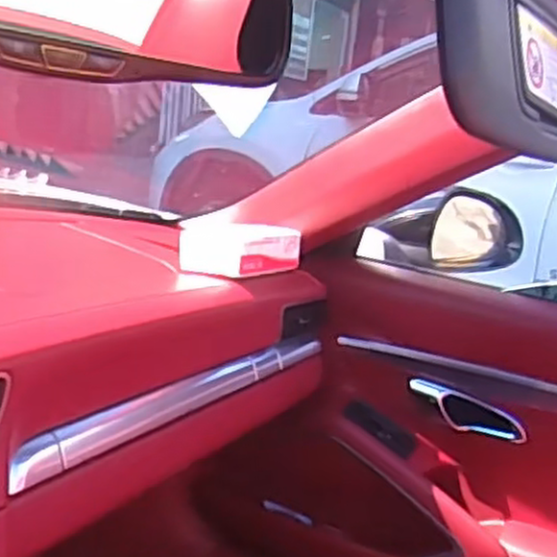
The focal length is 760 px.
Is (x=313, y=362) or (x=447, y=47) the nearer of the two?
(x=447, y=47)

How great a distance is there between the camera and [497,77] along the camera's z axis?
1.392 feet

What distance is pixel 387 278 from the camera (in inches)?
42.62

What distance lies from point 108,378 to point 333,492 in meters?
0.503

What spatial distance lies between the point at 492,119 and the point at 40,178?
3.875 feet

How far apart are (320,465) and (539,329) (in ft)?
1.188

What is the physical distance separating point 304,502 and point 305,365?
0.234m

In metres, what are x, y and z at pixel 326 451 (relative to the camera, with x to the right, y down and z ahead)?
(0.067, 0.245, 1.079)

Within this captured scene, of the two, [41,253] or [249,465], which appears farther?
[249,465]

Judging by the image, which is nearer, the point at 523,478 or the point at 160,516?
the point at 523,478

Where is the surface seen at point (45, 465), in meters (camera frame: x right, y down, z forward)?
(-0.205, 0.165, 0.672)

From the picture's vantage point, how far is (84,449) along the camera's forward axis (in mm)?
712

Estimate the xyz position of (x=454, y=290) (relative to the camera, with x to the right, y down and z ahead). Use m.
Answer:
(0.241, 0.017, 1.043)

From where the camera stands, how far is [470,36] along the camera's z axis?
398mm

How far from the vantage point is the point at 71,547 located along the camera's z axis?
3.908ft

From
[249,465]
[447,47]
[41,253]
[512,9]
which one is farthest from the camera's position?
[249,465]

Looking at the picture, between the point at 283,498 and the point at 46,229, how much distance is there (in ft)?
1.795

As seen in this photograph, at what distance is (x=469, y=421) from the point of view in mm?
1002

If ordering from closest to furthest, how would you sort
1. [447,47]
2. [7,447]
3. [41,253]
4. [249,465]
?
[447,47], [7,447], [41,253], [249,465]

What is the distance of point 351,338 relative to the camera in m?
1.091

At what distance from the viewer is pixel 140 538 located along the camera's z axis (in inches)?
47.75

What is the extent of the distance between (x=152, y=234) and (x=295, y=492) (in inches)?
17.97

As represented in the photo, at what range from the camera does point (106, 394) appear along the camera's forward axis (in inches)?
28.37
